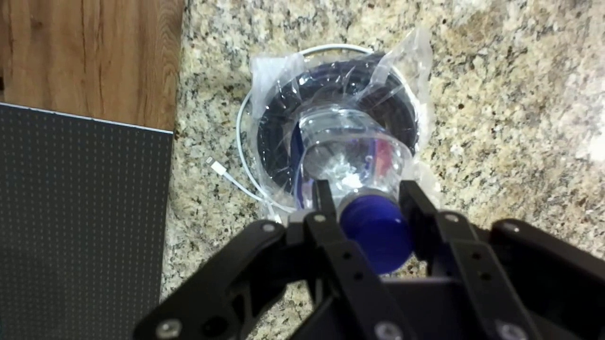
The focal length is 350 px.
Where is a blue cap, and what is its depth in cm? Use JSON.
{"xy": [372, 223], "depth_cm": 14.1}
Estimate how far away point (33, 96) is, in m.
1.092
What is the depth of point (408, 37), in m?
0.287
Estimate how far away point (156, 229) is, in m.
1.265
